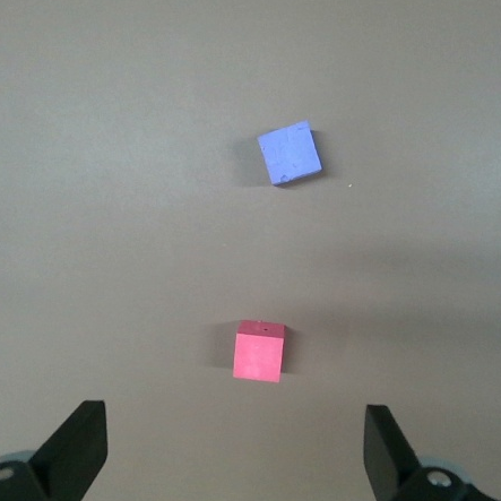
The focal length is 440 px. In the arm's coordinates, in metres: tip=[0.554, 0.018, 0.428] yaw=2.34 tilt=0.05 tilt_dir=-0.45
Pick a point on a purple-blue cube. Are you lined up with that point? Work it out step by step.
Purple-blue cube: at (290, 154)
Going straight down, the gripper lands at: (272, 275)
Offset right in the image ~ 0.026 m
Offset up in the image ~ 0.152 m
Image right, in the arm's axes = (cos(yaw), sin(yaw)) = (cos(2.34), sin(2.34)) = (-0.696, 0.718)
Image up, in the arm's axes = (-sin(yaw), cos(yaw)) = (-0.718, -0.696)
Move = offset right * image right + offset up * image up = 0.026 * (-0.696, 0.718) + 0.152 * (-0.718, -0.696) = (-0.127, -0.087) m
New position = tip + move = (0.554, 0.018) + (-0.127, -0.087) = (0.427, -0.069) m
Distance to move = sqrt((-0.127)**2 + (-0.087)**2) = 0.154 m
Lined up (within 0.02 m)? 0.154 >= 0.02, so no
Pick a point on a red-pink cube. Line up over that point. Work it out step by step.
Red-pink cube: at (260, 351)
Going straight down, the gripper lands at: (272, 275)
Offset right in the image ~ -0.015 m
Offset up in the image ~ -0.087 m
Image right, in the arm's axes = (cos(yaw), sin(yaw)) = (cos(2.34), sin(2.34)) = (-0.696, 0.718)
Image up, in the arm's axes = (-sin(yaw), cos(yaw)) = (-0.718, -0.696)
Move = offset right * image right + offset up * image up = -0.015 * (-0.696, 0.718) + (-0.087) * (-0.718, -0.696) = (0.073, 0.050) m
New position = tip + move = (0.554, 0.018) + (0.073, 0.050) = (0.627, 0.068) m
Distance to move = sqrt(0.073**2 + 0.050**2) = 0.088 m
Lined up already (within 0.02 m)? 0.088 >= 0.02, so no
